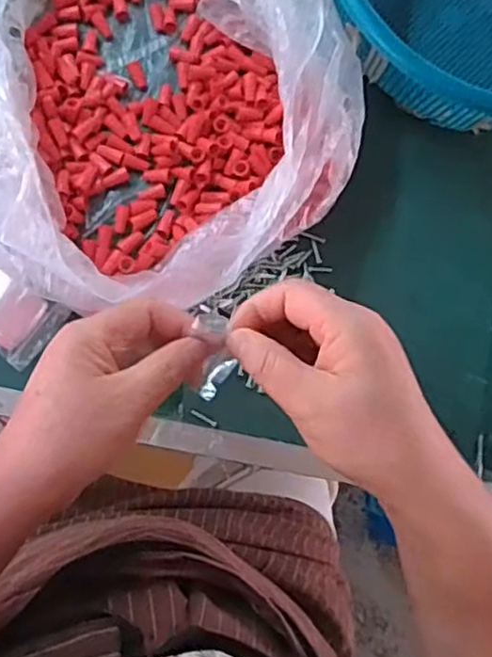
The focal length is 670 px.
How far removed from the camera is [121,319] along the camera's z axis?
1.122ft

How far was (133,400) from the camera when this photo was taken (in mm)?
331

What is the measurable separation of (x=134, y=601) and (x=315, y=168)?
306 millimetres

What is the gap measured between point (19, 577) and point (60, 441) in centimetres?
14.2

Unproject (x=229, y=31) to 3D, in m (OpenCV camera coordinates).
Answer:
(-0.016, -0.251, 0.551)

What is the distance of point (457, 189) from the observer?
1.911 feet

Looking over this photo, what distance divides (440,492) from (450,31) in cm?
45.1

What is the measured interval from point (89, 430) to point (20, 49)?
31.9cm

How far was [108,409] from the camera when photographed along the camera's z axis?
0.32 meters

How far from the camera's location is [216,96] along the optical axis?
21.25 inches

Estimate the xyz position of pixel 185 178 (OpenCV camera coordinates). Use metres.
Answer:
(-0.049, -0.119, 0.522)

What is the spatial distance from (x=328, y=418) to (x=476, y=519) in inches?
3.02

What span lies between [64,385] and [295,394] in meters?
0.11

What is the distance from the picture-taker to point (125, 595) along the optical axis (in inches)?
14.98

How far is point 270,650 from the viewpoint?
1.289ft

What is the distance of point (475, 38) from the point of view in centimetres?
60.9

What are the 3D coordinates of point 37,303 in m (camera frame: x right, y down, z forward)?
(-0.156, -0.019, 0.482)

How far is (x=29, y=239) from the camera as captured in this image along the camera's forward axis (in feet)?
1.36
